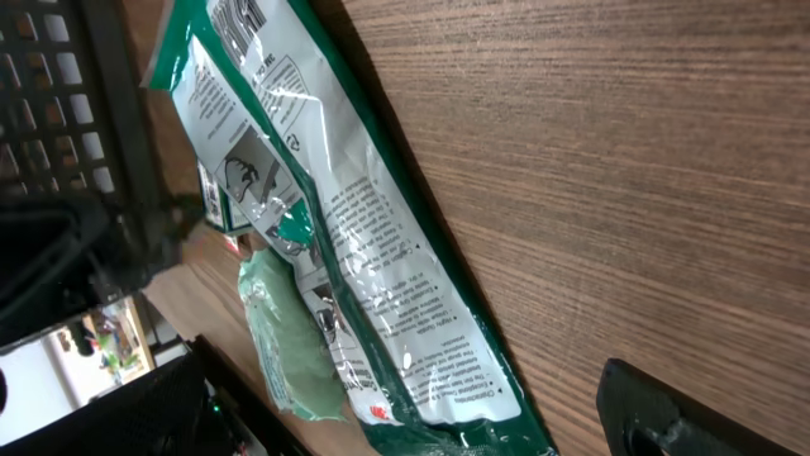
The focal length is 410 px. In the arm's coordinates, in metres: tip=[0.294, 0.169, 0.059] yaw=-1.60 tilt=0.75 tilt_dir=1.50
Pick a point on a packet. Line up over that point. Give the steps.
Packet: pixel (342, 241)
Where the gripper would land: (544, 269)
Error right in the image ≈ -0.086 m
Error up in the image ≈ -0.011 m, ignoring height (the point only appears above the landing spot because of the viewpoint)
Image right, in the arm's axes = (cos(yaw), sin(yaw)) = (cos(-1.60), sin(-1.60)) = (-0.029, -1.000)
Image up, in the arm's axes = (-sin(yaw), cos(yaw)) = (1.000, -0.029)
Move = error right × image right + error up × image up = -0.086 × (-0.029, -1.000) + (-0.011) × (1.000, -0.029) = (-0.009, 0.086) m
New position = tip + move = (0.294, 0.169) + (-0.009, 0.086) = (0.285, 0.255) m
Length of the move = √((-0.009)² + 0.086²) = 0.086 m
Lined up before moving (within 0.02 m)? 0.086 ≥ 0.02, so no
